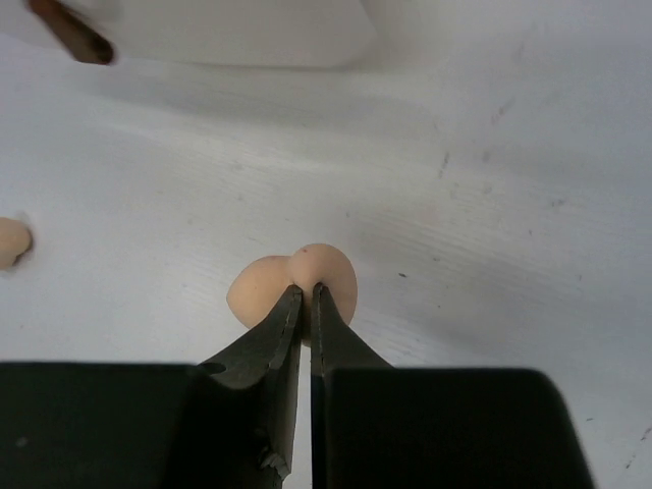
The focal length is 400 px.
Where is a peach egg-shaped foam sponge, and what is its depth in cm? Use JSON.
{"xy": [14, 233], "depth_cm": 35.3}
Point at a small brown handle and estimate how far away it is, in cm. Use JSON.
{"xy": [87, 46], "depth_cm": 19.0}
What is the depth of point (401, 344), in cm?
23.9
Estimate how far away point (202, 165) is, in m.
0.300
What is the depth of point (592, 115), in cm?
20.7
